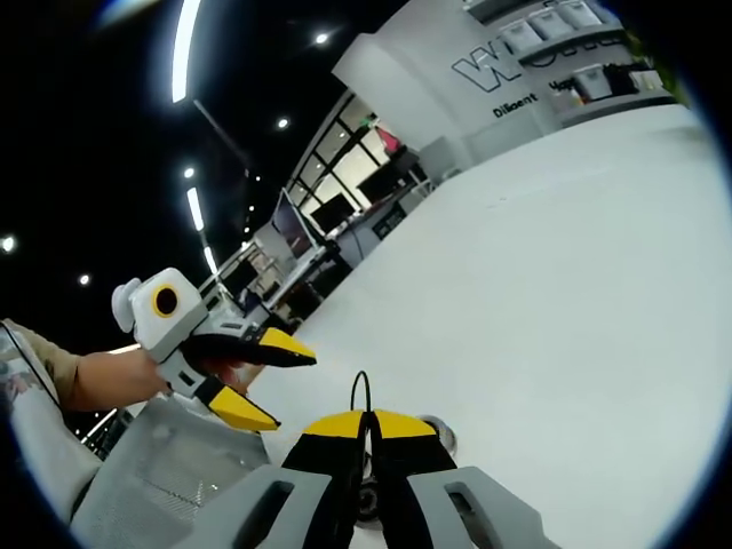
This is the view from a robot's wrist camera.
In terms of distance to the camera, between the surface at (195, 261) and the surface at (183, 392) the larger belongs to the surface at (195, 261).
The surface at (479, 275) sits 283mm from the camera.
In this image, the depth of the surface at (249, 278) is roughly 3207mm.
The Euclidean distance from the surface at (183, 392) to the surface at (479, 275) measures 332mm.
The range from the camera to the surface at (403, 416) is 90mm.
